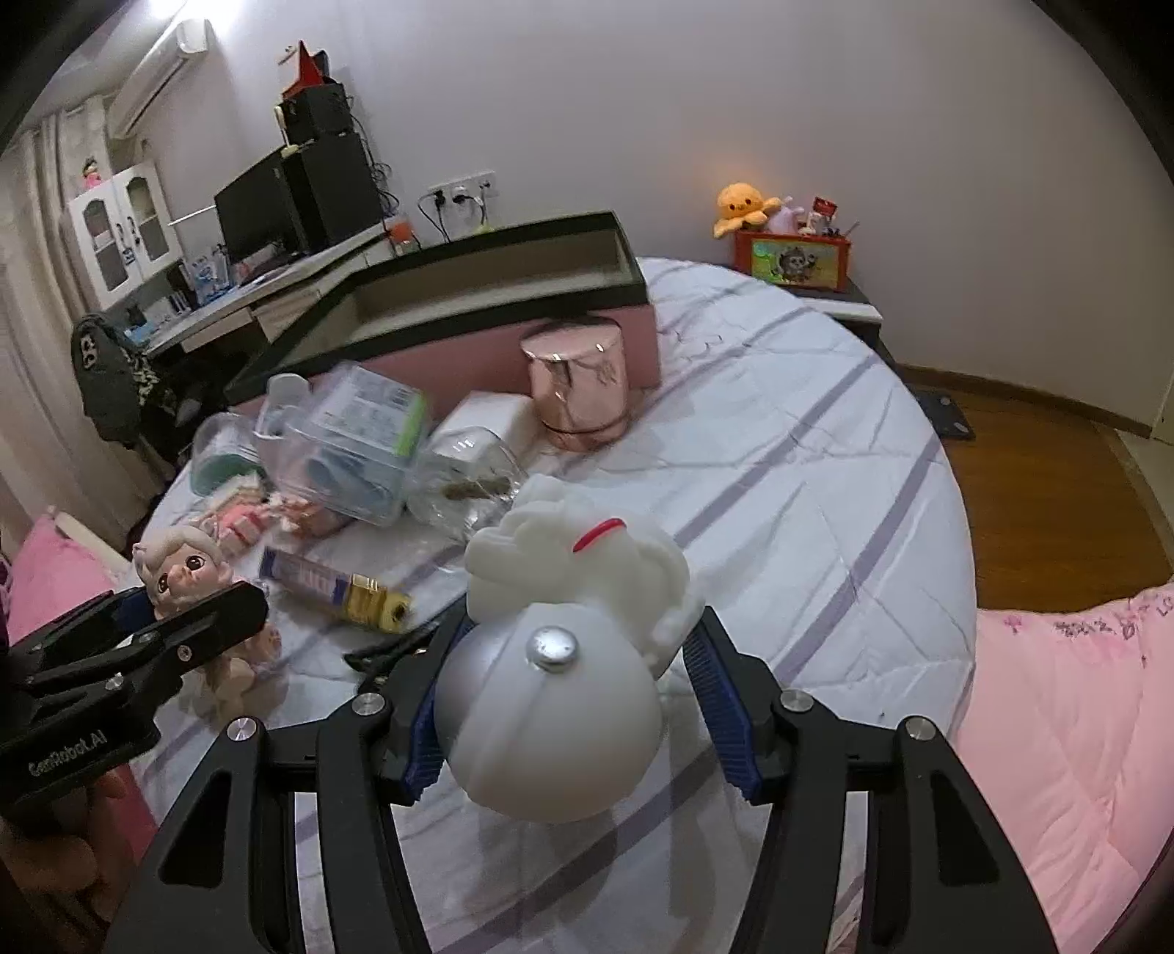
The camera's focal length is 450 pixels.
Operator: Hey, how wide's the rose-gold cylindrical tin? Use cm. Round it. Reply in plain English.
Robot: Looks like 4 cm.
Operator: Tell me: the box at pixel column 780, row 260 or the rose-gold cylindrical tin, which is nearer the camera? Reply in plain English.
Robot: The rose-gold cylindrical tin is nearer.
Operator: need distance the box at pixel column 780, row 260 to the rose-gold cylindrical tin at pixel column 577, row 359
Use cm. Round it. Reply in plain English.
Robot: Somewhere around 116 cm.
